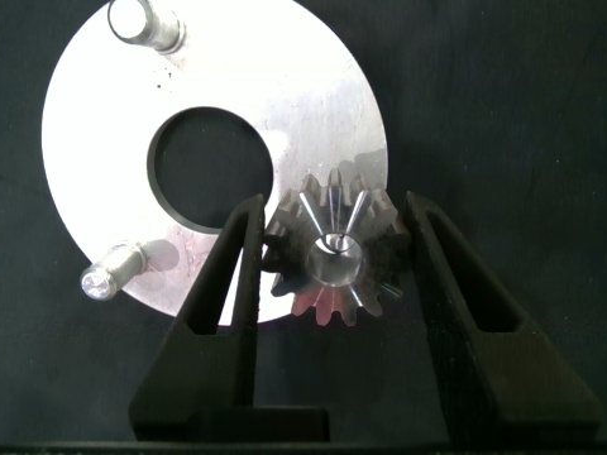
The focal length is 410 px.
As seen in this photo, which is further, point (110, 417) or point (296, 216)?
point (110, 417)

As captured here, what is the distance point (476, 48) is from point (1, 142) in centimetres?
19.0

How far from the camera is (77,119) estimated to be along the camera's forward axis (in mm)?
155

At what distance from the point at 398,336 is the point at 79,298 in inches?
5.93

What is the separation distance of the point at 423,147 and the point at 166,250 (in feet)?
0.36

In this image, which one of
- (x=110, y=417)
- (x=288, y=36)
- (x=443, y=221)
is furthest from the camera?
(x=110, y=417)

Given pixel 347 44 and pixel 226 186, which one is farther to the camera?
pixel 226 186

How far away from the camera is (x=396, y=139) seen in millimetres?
155

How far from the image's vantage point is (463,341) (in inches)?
3.01

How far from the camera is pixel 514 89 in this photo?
14.7 cm

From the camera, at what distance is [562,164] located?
154 mm

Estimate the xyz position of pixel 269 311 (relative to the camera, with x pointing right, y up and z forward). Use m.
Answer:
(-0.015, -0.036, 0.176)

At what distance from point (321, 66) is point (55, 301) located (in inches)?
6.45

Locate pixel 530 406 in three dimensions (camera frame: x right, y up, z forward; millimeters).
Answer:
(35, -28, 64)

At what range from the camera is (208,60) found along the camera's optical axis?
5.71 inches

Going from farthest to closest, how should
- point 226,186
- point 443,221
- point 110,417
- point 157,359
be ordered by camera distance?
point 110,417
point 226,186
point 443,221
point 157,359

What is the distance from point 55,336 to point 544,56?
0.24 meters

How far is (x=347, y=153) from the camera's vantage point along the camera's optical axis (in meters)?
0.15

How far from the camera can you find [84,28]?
0.471ft

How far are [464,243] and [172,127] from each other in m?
0.12

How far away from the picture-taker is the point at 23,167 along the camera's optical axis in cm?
17.1

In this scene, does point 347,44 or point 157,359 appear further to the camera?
point 347,44

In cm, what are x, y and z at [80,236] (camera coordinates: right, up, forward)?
(-9.5, -0.4, 17.2)
